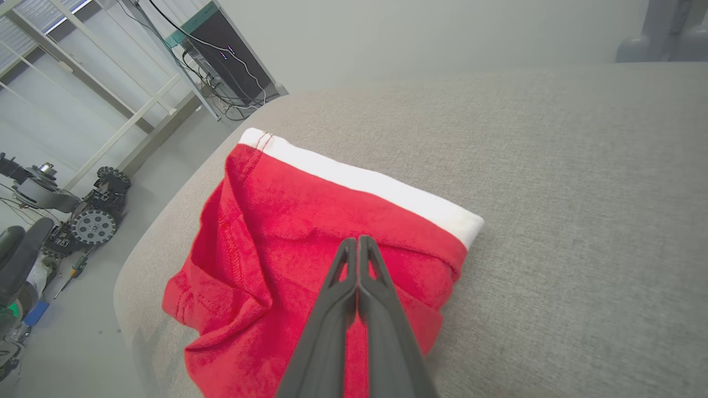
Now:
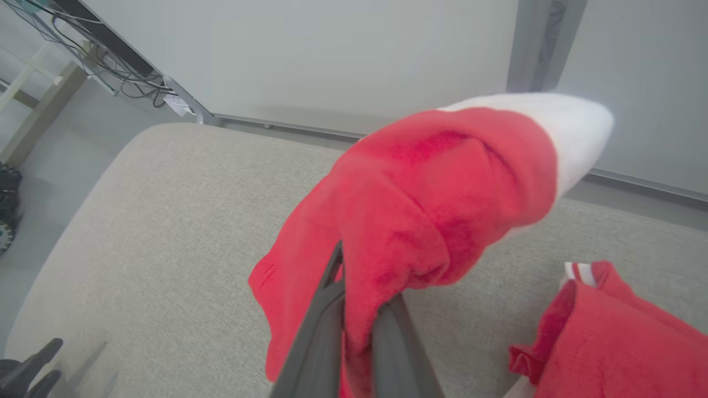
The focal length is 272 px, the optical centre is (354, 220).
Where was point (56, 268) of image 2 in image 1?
[187, 195]
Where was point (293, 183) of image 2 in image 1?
[433, 91]
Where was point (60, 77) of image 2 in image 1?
[174, 109]
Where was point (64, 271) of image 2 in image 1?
[196, 194]
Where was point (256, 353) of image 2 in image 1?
hidden
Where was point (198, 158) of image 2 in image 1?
[330, 98]
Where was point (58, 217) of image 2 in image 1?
[156, 216]
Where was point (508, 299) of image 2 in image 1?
out of view
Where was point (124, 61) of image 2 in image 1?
[233, 89]
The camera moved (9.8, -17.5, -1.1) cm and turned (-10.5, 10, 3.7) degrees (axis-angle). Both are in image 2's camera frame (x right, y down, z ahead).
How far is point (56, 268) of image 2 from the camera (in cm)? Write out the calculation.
In image 1: (187, 195)
Lens distortion: too large to triangulate
Depth: about 40.0 cm
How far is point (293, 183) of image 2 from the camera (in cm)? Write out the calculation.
In image 1: (433, 91)
Lens distortion: small
Without the rotation = (433, 91) rotated by (10.5, -10, -3.7) degrees = (379, 25)
Parallax in y = 25 - 183 = -158 px
Pixels from centre = 25 - 220 = -195 px
Depth = (focal length * move down - pixels from centre * move ahead) / parallax = (272 * (-17.5) - (-195) * (-1.1)) / (-158) = (-4760 - 214.5) / (-158) = -4974.5 / (-158) = 31.5 cm
